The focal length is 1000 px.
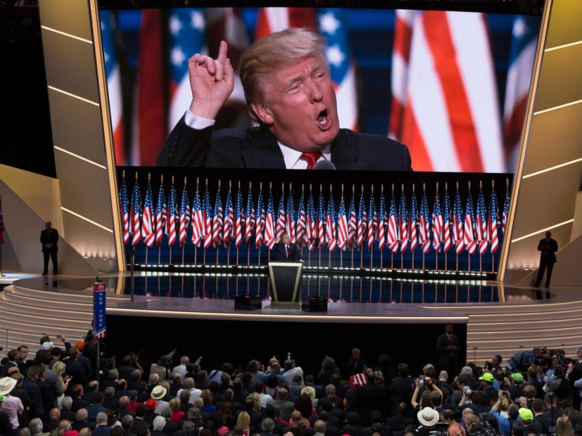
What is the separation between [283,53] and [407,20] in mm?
3574

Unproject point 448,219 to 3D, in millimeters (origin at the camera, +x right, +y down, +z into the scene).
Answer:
(4416, 29, 27999)

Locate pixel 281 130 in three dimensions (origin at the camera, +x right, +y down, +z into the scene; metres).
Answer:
(-0.28, -2.47, 28.16)

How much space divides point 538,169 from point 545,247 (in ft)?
9.70

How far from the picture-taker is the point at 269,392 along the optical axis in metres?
13.8

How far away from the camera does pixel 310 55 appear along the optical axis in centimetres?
2807

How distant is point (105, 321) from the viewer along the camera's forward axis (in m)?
16.9

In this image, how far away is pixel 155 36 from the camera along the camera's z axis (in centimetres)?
2842

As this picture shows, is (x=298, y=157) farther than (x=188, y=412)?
Yes

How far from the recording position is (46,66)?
28083 millimetres

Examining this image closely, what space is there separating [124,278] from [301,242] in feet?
16.0

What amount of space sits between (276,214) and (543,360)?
52.4 feet

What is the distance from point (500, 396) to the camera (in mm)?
11826

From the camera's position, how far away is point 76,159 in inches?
1113

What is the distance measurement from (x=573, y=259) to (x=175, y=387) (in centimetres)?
1568

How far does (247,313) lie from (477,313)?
16.8 ft

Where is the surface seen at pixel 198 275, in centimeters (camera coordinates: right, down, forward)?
(-258, 160, 2802)

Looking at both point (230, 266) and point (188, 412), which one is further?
point (230, 266)

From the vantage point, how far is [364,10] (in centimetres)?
2788

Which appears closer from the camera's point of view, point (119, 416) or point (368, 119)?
point (119, 416)

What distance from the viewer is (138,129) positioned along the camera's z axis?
93.8 ft
